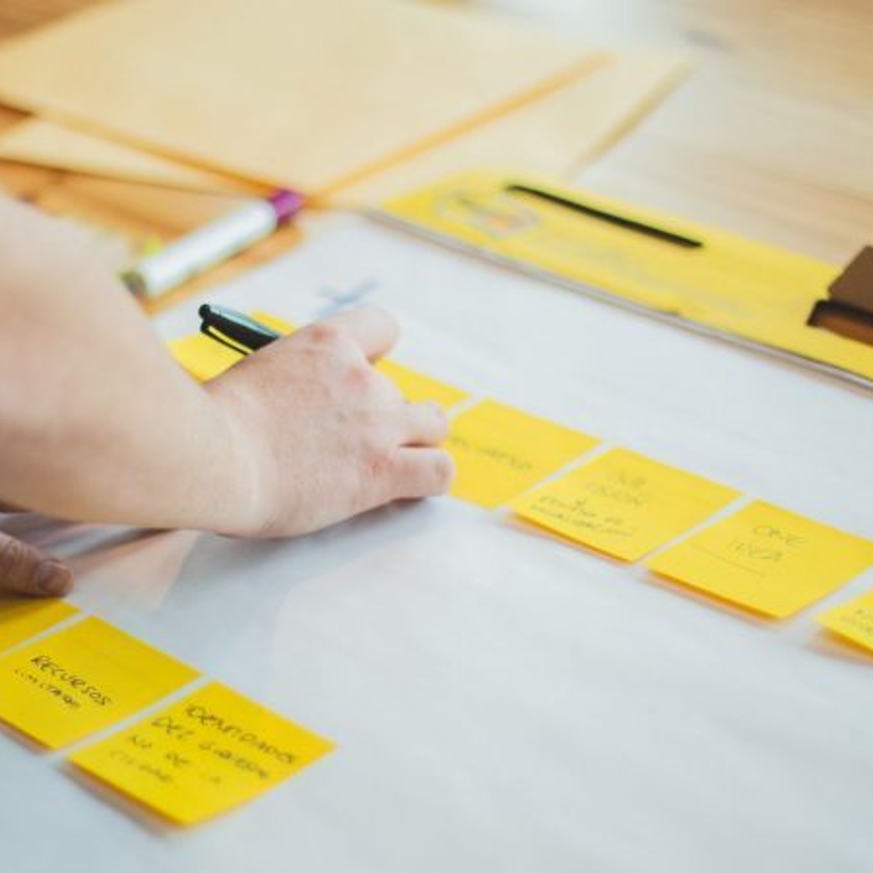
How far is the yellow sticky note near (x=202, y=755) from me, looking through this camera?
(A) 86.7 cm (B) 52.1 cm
(A)
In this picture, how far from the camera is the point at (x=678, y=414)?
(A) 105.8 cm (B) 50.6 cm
(A)
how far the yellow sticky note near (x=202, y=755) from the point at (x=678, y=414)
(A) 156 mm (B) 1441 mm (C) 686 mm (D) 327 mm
(D)
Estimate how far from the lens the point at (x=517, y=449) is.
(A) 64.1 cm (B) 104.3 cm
(B)
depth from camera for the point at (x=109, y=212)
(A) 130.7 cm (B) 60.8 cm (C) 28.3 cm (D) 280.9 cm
(A)
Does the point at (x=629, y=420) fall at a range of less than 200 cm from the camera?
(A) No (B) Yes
(B)
